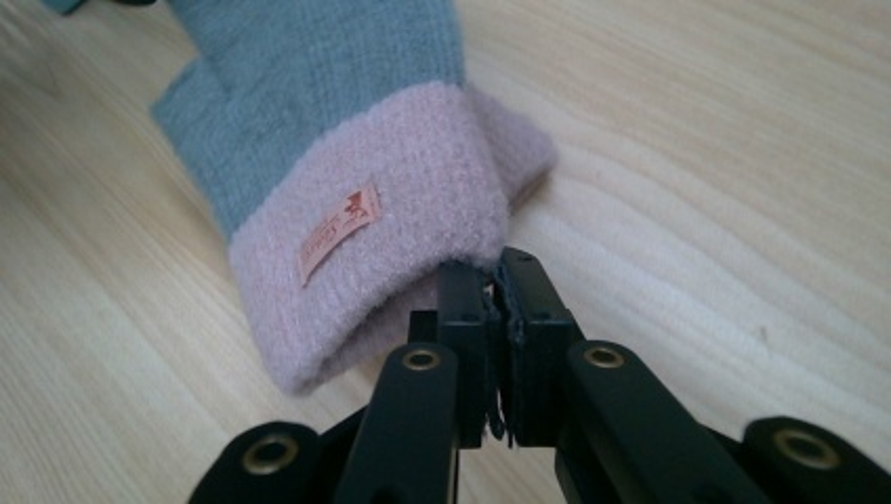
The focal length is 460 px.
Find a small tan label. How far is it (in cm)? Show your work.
Location: (358, 213)
Edge pixels: (299, 264), (377, 193)
Span in the image = sqrt((377 - 299)^2 + (264 - 193)^2) = 105 px
True span: about 2.8 cm
Depth = focal length * true span / span in the image = 460 * 2.8 / 105 = 12.3 cm
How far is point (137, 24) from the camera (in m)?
0.223
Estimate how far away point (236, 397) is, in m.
0.156
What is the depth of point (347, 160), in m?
0.127
